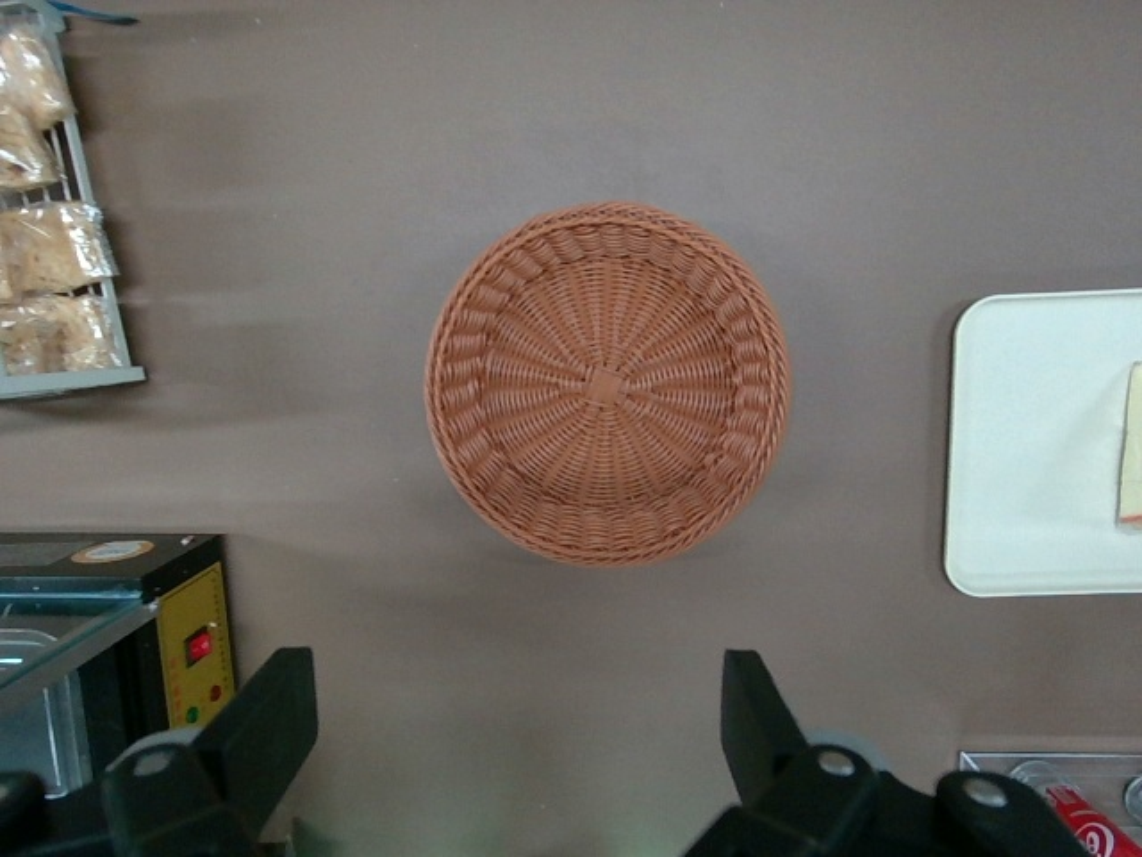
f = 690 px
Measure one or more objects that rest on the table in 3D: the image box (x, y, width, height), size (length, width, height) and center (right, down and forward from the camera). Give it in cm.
- brown wicker basket: [426, 202, 364, 364], [28.3, 28.0, 5.8], [2.9, -3.3, 58.2] cm

